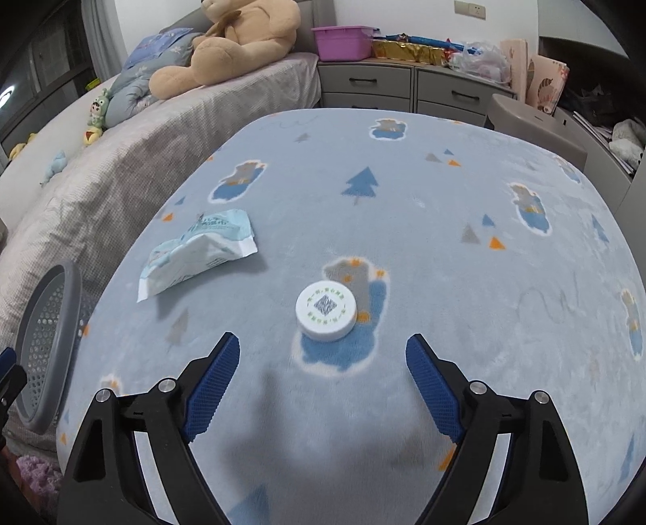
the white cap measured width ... 38 mm
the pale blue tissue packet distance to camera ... 173 mm
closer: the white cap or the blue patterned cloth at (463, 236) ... the white cap
